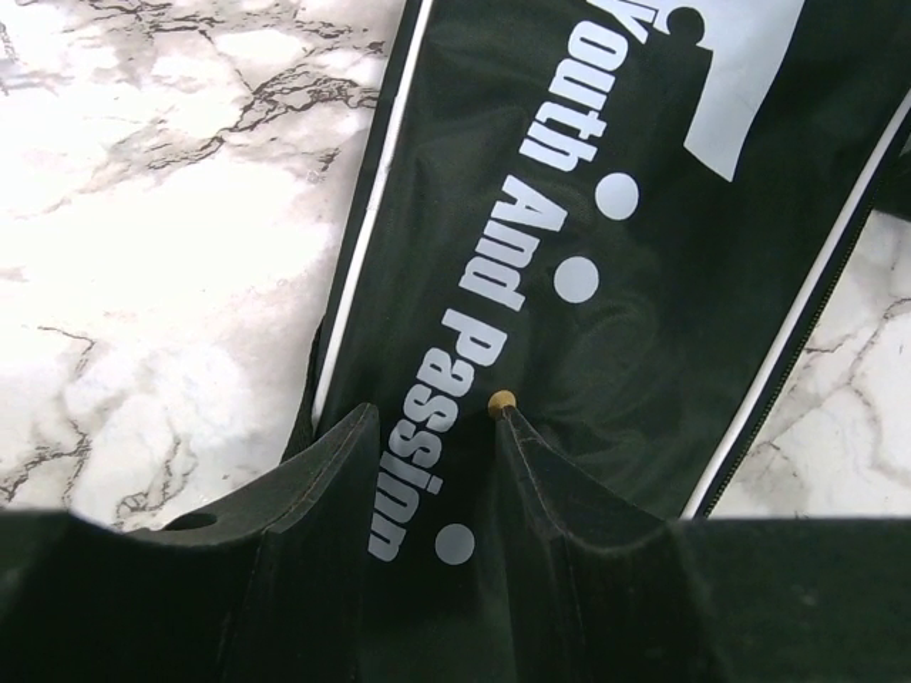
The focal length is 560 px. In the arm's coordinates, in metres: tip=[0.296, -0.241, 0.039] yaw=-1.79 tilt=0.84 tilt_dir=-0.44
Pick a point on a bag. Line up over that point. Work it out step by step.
Bag: at (612, 207)
Going straight down, the gripper lands at: (432, 415)
Error right in the image ≈ 0.051 m
Error up in the image ≈ 0.057 m
Image right, in the arm's axes = (cos(yaw), sin(yaw)) = (cos(-1.79), sin(-1.79)) = (-0.217, -0.976)
Image up, in the arm's axes = (-sin(yaw), cos(yaw)) = (0.976, -0.217)
Move = error right × image right + error up × image up = 0.051 × (-0.217, -0.976) + 0.057 × (0.976, -0.217) = (0.045, -0.062) m
Goal = tip + move = (0.296, -0.241) + (0.045, -0.062) = (0.341, -0.303) m
Distance to move = √(0.045² + (-0.062)²) = 0.077 m
Lined up to begin with (within 0.02 m)? 0.077 ≥ 0.02, so no
